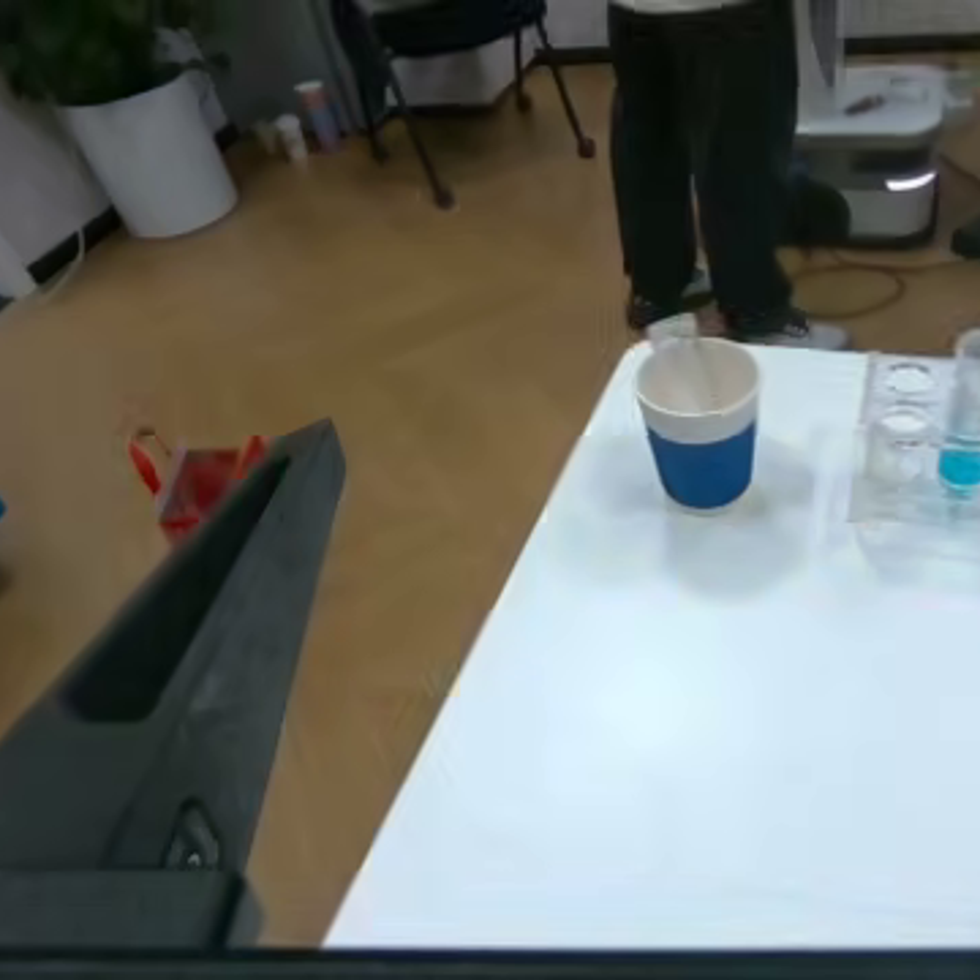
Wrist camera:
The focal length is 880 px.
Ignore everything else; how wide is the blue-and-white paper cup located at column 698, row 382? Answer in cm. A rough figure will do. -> I'd put it at 6cm.
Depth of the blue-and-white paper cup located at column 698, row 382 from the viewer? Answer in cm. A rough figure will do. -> 54cm.
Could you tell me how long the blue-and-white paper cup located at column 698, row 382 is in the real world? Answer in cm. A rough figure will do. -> 11cm.
